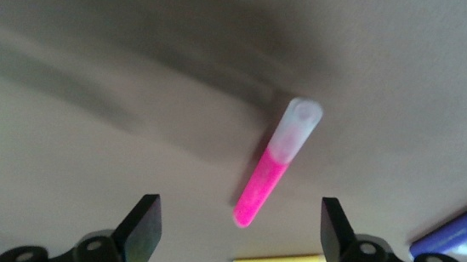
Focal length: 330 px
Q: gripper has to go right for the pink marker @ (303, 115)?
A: yes
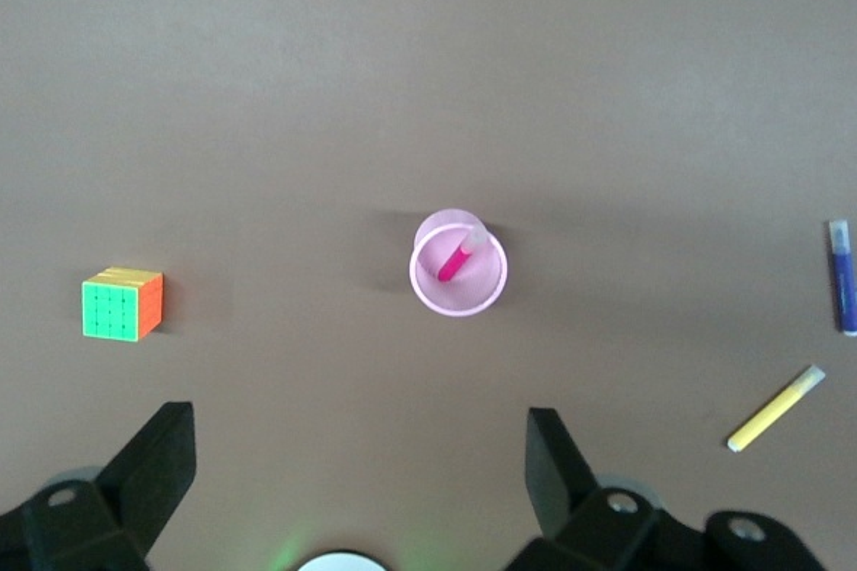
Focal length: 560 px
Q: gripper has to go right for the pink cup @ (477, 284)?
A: yes
